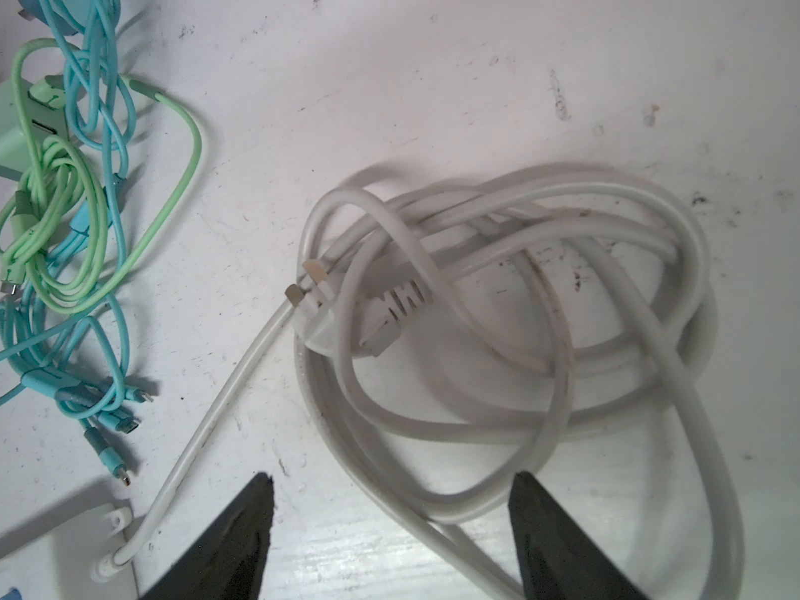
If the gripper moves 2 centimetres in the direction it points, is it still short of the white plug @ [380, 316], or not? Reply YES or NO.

YES

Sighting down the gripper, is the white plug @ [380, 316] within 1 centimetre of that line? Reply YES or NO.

NO

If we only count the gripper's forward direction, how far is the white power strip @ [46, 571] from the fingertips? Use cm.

2.6 centimetres

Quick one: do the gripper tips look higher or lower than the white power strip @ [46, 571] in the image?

higher

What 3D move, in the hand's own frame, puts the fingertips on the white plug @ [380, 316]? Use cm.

0.4 centimetres left, then 2.3 centimetres up, then 4.9 centimetres forward

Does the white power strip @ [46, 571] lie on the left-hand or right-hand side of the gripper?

left

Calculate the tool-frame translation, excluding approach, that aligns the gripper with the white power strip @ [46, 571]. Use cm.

16.0 centimetres left, then 9.0 centimetres down

